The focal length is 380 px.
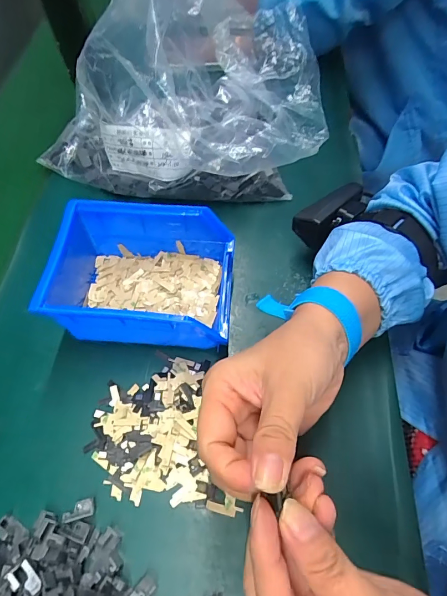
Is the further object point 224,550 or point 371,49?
point 371,49

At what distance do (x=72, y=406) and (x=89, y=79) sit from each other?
0.306 metres

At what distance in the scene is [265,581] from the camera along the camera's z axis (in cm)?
15.3

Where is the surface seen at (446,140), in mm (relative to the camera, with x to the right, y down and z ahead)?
(373, -264, 629)

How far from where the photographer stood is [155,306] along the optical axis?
1.083 ft

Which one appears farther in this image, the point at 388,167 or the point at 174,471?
the point at 388,167

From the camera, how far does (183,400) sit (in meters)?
0.293

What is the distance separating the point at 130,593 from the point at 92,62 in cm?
42.2

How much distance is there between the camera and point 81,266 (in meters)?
0.353

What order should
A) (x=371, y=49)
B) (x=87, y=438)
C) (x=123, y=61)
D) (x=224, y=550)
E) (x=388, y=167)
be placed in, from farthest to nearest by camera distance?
(x=388, y=167), (x=371, y=49), (x=123, y=61), (x=87, y=438), (x=224, y=550)

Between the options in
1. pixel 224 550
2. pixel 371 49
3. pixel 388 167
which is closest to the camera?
pixel 224 550

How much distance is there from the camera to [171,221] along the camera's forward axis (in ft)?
1.052

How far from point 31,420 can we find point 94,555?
10.7cm

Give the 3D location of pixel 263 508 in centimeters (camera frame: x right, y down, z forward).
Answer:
(1.7, 9.2, 16.5)

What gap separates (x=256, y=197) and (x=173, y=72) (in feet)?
0.482

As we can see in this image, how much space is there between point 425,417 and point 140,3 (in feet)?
1.379

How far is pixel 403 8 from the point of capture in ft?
1.633

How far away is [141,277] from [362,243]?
0.626ft

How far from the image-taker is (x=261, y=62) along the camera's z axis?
1.314 feet

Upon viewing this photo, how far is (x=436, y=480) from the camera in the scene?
30.7cm

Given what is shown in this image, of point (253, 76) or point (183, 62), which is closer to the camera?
point (183, 62)

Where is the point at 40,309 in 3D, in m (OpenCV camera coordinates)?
(-0.128, 0.008, 0.262)

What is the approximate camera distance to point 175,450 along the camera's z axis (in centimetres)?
27.7
